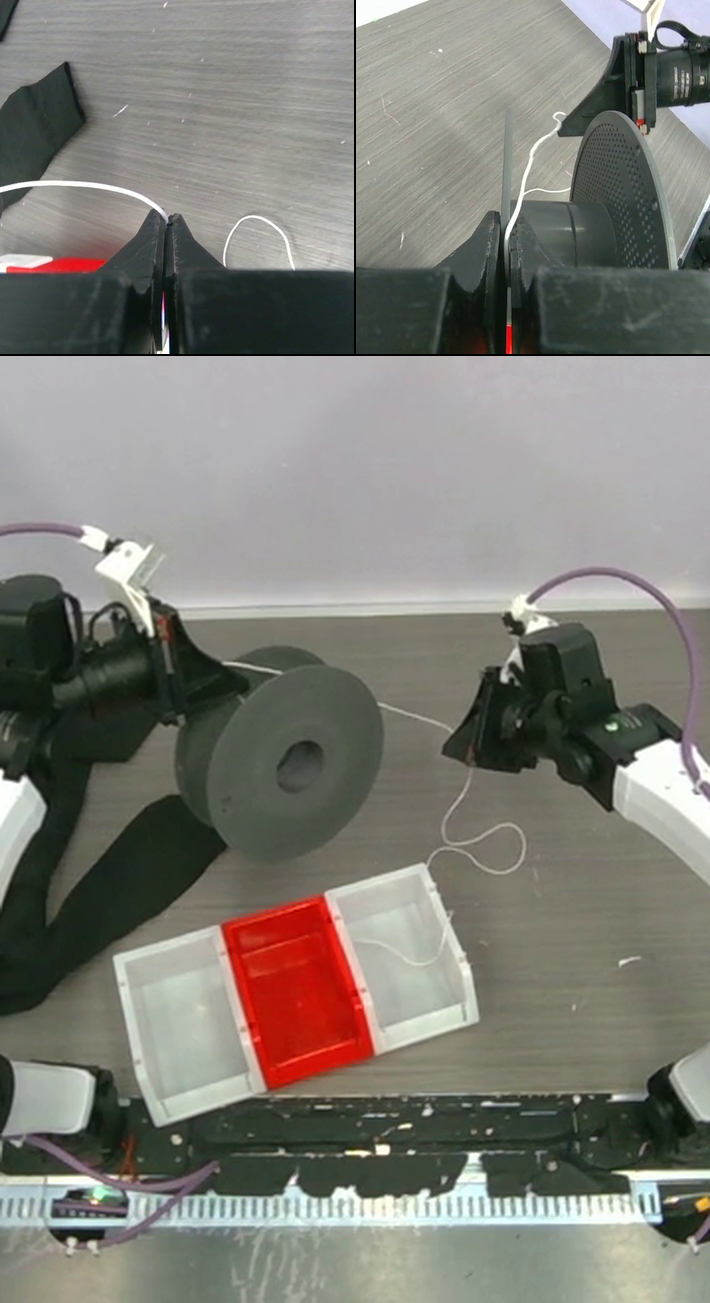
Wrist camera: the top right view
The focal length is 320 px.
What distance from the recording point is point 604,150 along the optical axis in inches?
7.76

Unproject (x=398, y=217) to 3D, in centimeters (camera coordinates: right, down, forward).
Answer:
(-18.9, 5.6, 43.2)

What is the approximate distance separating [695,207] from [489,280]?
0.737 m

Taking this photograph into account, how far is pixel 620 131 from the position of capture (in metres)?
0.179

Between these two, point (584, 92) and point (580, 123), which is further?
point (584, 92)

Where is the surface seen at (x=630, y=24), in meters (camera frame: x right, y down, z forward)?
(0.231, -0.365, 0.777)

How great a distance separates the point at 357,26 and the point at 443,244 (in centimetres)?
40.4

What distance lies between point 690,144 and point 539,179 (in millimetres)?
444

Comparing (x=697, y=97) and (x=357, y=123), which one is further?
(x=357, y=123)

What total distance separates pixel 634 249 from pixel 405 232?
0.355 metres

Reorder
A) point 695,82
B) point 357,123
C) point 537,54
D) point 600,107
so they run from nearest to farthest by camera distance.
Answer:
point 695,82, point 600,107, point 357,123, point 537,54

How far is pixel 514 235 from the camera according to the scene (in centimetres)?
10.7

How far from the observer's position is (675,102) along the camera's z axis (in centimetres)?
32.6

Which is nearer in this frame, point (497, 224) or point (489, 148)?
point (497, 224)

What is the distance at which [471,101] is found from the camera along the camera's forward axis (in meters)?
0.566

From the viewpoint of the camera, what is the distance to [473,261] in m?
0.083

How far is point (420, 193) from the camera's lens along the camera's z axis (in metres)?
0.459

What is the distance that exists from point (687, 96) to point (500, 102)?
35.1 centimetres

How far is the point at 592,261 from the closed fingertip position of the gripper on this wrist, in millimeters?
59

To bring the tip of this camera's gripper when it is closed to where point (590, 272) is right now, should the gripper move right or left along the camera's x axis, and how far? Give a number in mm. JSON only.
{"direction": "right", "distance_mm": 20}

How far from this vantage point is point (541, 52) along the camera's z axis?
70.0cm

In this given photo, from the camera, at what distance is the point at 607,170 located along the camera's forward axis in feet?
0.627

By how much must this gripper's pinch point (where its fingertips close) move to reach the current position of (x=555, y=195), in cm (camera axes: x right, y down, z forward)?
(5.2, 1.4, 41.5)

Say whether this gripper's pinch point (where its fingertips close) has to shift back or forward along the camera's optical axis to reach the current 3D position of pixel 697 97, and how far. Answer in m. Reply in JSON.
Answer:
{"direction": "forward", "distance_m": 0.171}

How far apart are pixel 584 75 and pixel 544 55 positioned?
4.07 inches

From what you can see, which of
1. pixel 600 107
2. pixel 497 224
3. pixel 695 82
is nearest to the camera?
pixel 497 224

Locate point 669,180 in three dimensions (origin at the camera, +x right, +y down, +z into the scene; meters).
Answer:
(0.292, 0.007, 0.711)
